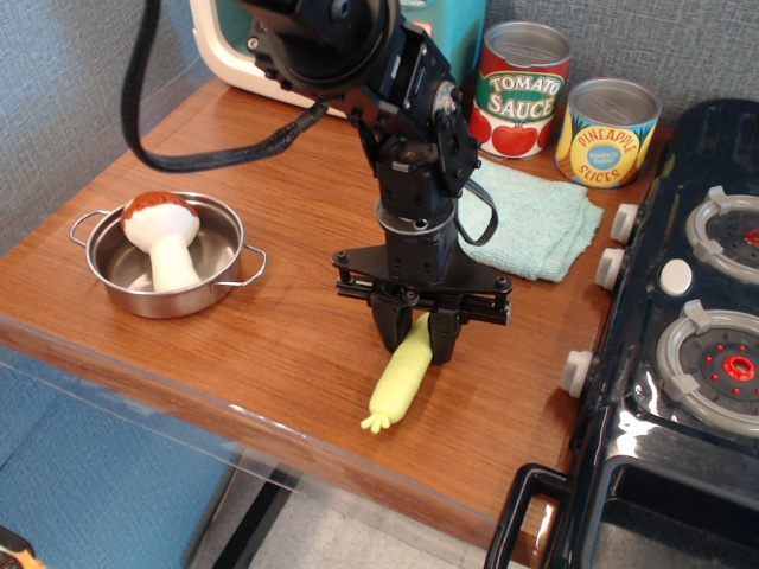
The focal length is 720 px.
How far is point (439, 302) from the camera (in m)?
0.404
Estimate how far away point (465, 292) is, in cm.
39.8
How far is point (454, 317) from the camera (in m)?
0.395
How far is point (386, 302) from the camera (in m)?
0.406
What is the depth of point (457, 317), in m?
0.395
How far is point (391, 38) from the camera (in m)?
0.244
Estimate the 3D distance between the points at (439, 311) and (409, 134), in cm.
12.3
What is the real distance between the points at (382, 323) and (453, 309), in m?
0.047
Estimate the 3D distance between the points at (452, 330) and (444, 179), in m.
0.102
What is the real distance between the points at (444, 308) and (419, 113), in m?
0.131
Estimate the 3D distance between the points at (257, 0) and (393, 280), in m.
0.201
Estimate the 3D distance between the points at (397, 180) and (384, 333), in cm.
11.5
